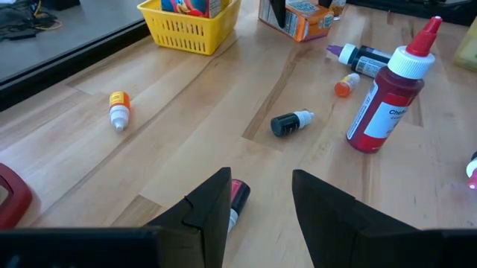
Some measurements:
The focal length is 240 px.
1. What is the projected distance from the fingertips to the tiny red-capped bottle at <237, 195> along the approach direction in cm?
about 6.1 cm
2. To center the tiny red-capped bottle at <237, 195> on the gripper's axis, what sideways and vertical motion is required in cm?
1.3 cm to the left, 5.0 cm down
